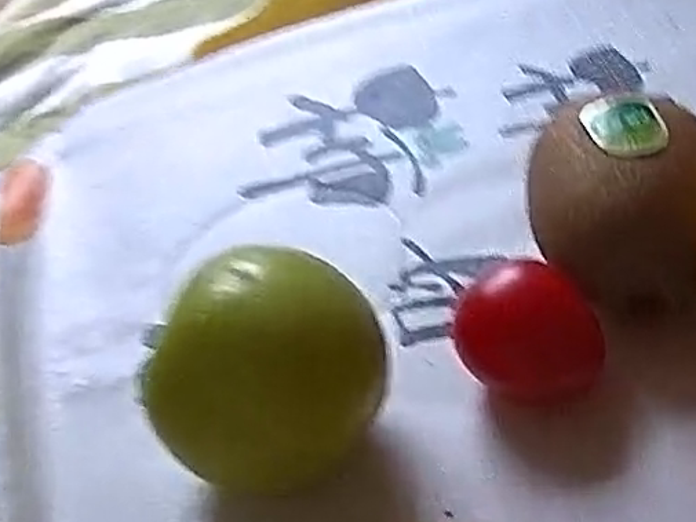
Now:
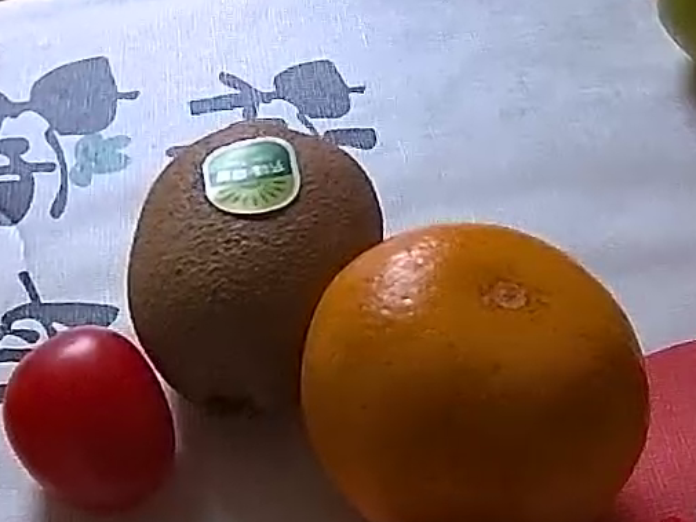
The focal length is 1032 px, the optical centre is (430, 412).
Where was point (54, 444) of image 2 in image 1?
[505, 353]
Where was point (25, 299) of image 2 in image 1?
[417, 260]
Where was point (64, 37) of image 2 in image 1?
[362, 53]
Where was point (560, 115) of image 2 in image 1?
out of view
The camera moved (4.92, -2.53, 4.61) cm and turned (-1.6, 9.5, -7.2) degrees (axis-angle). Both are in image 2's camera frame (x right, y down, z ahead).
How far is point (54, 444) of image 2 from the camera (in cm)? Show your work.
Same point in image 1: (505, 353)
Lens distortion: too large to triangulate
Estimated depth ~ 17.5 cm
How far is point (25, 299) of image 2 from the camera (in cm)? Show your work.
Same point in image 1: (417, 260)
Lens distortion: too large to triangulate
Estimated depth ~ 22.1 cm
